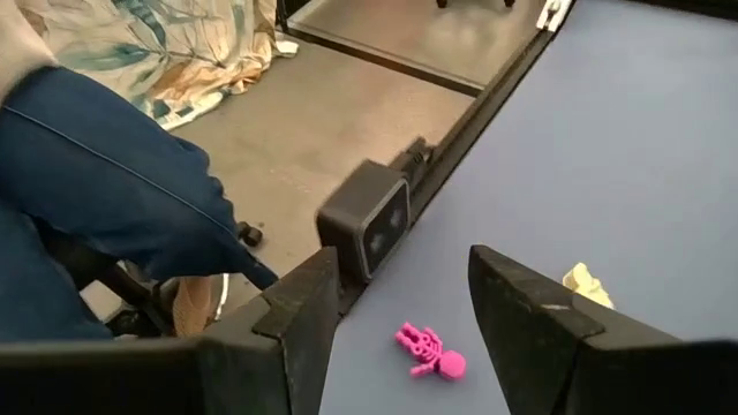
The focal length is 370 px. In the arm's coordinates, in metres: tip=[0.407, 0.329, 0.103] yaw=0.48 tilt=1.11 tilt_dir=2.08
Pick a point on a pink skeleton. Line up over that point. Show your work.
Pink skeleton: pixel (421, 344)
Where the gripper would land: (402, 380)
Error right in the image ≈ 0.009 m
Error up in the image ≈ 0.013 m
Image right, in the arm's axes = (cos(yaw), sin(yaw)) = (cos(0.48), sin(0.48)) = (0.887, 0.462)
Image up, in the arm's axes = (-sin(yaw), cos(yaw)) = (-0.462, 0.887)
Move = error right × image right + error up × image up = 0.009 × (0.887, 0.462) + 0.013 × (-0.462, 0.887) = (0.002, 0.016) m
Goal = tip + move = (0.407, 0.329) + (0.002, 0.016) = (0.409, 0.345) m
Distance to move = √(0.002² + 0.016²) = 0.016 m
Lined up already (within 0.02 m)? 0.016 < 0.02, so yes
